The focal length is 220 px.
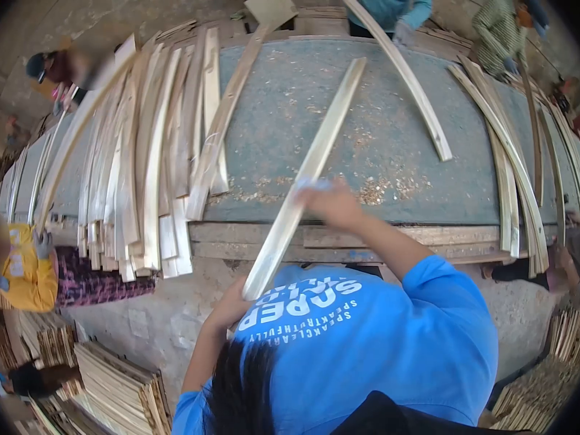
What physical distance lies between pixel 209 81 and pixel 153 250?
0.67 meters

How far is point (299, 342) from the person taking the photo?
226 millimetres

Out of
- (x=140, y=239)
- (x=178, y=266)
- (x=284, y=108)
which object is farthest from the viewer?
(x=284, y=108)

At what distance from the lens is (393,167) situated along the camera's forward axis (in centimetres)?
61.6

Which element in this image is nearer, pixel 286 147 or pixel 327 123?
pixel 327 123

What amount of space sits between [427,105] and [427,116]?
4.7cm

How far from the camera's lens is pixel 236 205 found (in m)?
0.64

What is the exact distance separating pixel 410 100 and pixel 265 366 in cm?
88.8

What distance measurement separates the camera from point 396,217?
0.57 m

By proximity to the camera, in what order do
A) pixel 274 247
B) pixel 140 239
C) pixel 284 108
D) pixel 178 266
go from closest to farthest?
pixel 274 247, pixel 140 239, pixel 178 266, pixel 284 108

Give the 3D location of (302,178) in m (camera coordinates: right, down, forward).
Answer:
(0.028, -0.090, 0.504)

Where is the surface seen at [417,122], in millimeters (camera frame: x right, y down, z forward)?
(453, -332, 640)

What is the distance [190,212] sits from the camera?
2.007ft

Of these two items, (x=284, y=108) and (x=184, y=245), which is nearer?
(x=184, y=245)

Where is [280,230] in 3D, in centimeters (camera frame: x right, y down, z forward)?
(-1.9, 2.8, 47.7)

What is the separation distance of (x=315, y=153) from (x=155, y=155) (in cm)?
51.3

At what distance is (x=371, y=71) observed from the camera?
692 millimetres

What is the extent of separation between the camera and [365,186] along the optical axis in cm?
61.1

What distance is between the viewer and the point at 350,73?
2.085 feet

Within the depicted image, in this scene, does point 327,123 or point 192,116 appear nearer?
point 327,123

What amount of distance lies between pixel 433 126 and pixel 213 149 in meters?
0.72

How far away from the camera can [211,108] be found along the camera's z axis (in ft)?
2.27

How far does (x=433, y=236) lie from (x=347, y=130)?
1.366 feet
